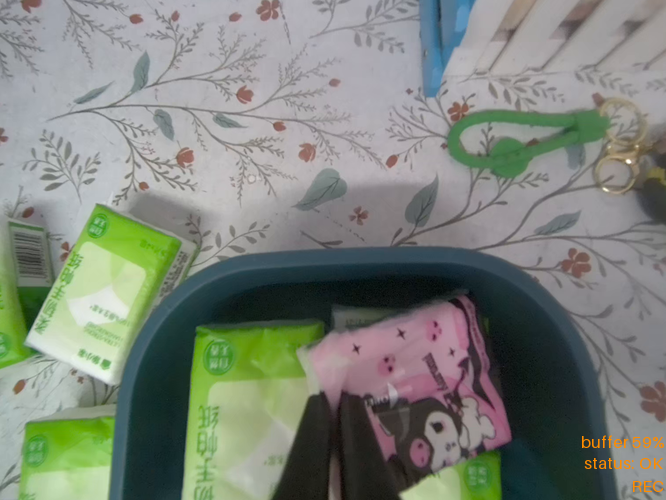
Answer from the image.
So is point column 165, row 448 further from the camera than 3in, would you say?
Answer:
Yep.
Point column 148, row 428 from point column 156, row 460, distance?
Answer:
It comes to 0.5in.
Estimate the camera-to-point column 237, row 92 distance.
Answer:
Maybe 7.5in.
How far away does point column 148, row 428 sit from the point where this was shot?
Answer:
Maybe 4.3in.
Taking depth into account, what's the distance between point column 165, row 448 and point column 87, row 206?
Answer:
My estimate is 5.8in.
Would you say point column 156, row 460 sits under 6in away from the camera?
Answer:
Yep.
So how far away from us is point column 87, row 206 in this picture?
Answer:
That's 7.3in.
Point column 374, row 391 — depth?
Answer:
It's 3.5in away.
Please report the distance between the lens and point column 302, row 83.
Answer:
Roughly 7.5in.
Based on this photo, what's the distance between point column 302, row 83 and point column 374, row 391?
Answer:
approx 6.9in
